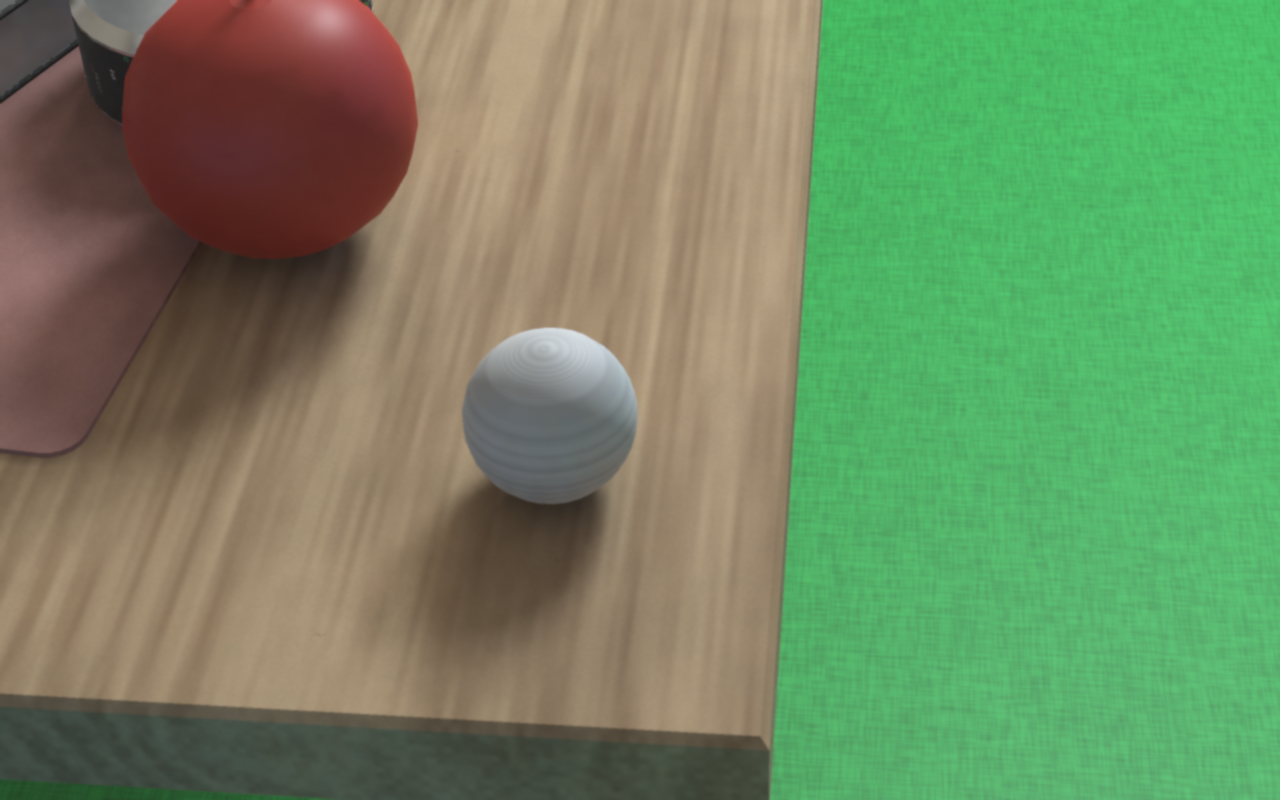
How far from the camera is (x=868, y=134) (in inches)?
68.51

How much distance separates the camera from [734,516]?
49.1 cm

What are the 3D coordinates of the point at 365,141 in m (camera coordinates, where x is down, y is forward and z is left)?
(-0.064, 0.532, 0.068)

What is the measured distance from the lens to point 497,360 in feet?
1.57

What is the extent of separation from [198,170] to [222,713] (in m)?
0.14

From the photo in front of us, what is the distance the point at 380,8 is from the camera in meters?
0.67

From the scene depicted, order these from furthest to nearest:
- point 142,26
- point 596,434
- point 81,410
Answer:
point 142,26, point 81,410, point 596,434

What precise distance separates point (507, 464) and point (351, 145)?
0.10 metres

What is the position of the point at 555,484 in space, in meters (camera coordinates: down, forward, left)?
(0.019, 0.476, 0.019)

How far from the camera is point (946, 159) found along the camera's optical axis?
1.71m

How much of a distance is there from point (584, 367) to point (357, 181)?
3.83 inches

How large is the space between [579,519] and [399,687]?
0.204 feet

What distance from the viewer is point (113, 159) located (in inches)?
23.81

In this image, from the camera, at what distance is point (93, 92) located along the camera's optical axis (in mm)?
615

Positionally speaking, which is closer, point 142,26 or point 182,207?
point 182,207

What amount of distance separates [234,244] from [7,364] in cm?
6.4

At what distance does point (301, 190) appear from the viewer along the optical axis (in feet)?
1.73

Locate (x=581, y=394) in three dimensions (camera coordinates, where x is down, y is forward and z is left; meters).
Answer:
(-0.001, 0.471, 0.013)

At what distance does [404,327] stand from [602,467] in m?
0.09

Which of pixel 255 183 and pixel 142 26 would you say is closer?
pixel 255 183

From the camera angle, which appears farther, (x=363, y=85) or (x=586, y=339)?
(x=363, y=85)

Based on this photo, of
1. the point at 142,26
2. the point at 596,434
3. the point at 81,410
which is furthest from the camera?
the point at 142,26

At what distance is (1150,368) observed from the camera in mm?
1509
